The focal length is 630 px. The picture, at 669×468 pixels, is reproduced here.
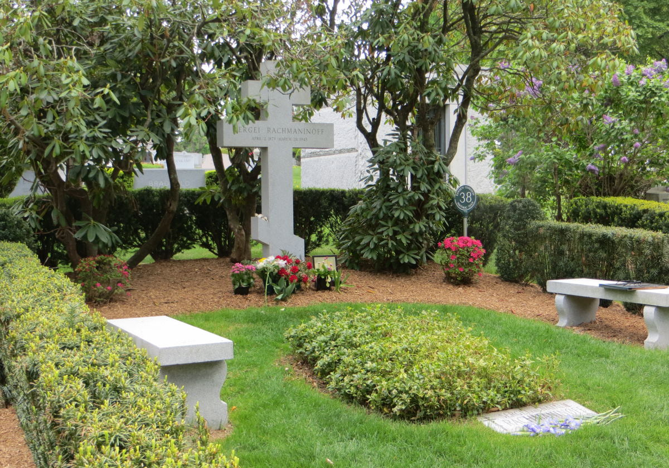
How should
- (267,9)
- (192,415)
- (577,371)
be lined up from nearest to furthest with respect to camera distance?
1. (192,415)
2. (577,371)
3. (267,9)

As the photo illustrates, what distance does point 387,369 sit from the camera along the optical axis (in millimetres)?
4723

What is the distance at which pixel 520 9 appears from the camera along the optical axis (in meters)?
9.28

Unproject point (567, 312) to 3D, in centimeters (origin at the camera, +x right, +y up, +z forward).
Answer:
(273, -92, 737)

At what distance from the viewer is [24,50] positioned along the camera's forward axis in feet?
26.7

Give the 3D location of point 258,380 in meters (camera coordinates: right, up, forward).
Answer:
(-0.62, -1.20, 5.17)

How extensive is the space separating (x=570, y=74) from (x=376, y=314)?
502 centimetres

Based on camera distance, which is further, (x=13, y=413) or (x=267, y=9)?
(x=267, y=9)

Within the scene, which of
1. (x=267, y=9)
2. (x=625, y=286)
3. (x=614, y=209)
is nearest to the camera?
(x=625, y=286)

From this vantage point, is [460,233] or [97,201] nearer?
[97,201]

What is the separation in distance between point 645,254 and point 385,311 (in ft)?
11.5

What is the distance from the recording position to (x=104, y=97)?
332 inches

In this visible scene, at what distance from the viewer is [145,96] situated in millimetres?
8742

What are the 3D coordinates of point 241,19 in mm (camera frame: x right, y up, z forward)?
(-1216, 2796, 8211)

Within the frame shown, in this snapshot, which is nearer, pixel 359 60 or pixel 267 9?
pixel 267 9

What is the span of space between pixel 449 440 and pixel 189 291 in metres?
5.65

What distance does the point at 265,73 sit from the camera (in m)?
8.84

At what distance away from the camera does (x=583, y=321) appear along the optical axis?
7.47 m

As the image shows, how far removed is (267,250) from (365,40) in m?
3.77

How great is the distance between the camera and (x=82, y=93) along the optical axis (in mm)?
6699

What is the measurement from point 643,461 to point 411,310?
157 inches

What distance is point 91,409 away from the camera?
8.47ft

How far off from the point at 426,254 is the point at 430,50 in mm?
3323
